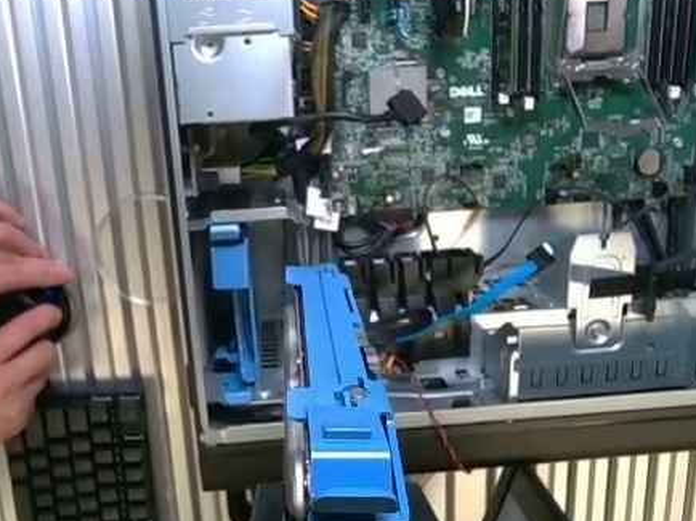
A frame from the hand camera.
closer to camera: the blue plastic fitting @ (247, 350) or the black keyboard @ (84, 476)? the blue plastic fitting
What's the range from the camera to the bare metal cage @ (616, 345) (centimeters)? around 48.2 centimetres
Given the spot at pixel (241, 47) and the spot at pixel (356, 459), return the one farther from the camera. the spot at pixel (241, 47)
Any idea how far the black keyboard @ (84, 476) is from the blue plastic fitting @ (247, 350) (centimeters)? around 23.3 centimetres
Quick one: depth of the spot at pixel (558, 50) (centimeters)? around 50.4 centimetres
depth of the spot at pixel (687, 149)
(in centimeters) around 54.0 centimetres
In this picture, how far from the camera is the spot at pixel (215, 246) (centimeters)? around 36.8 centimetres
